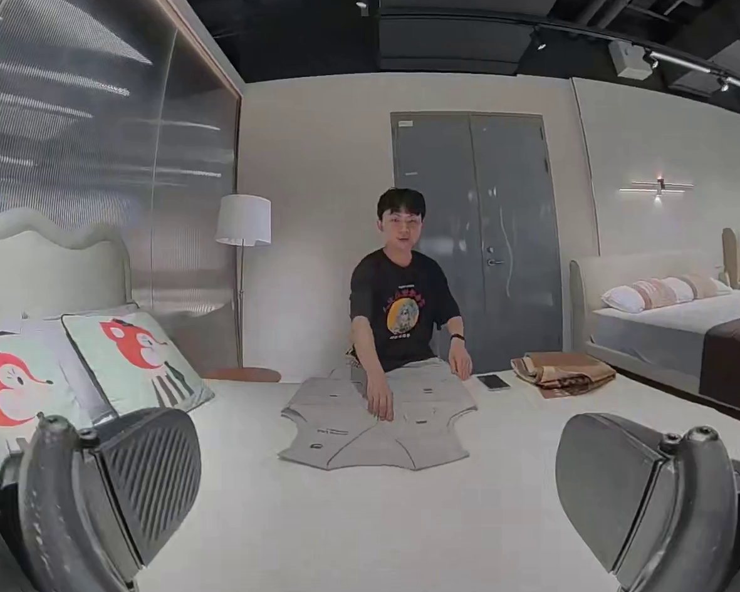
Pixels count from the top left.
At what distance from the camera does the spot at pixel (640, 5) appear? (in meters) about 2.282 meters
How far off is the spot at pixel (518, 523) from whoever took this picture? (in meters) about 0.470 meters
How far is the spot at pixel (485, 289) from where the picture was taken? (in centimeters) about 292.2 centimeters
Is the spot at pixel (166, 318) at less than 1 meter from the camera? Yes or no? no
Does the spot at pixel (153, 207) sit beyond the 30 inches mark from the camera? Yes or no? yes
